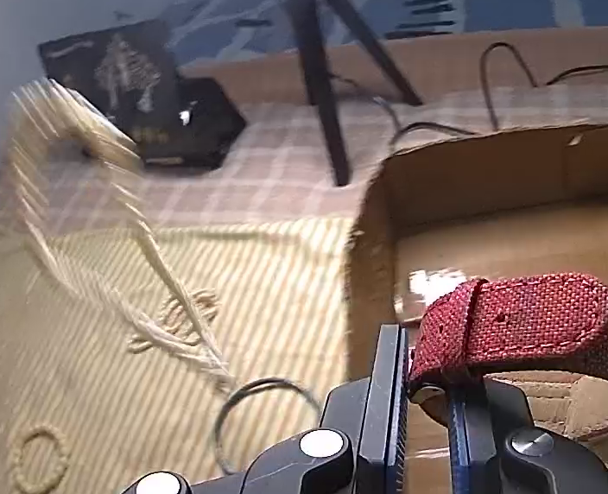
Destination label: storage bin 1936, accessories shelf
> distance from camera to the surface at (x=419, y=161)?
0.320 m
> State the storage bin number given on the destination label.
The storage bin number is 1936.
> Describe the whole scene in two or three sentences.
A gripper holds a red woven strap over an open cardboard box. To the left, a striped yellowish cloth has a loop of pale cord, a thin dark ring and a small beige ring on it. Behind are a black package with a tree-like design, dark stand legs, a dark cable and blue patterned fabric.
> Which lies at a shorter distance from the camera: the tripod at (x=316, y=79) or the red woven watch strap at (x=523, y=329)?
the red woven watch strap
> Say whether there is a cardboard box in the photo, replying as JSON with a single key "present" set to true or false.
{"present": true}
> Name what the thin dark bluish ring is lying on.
The striped yellowish cloth.
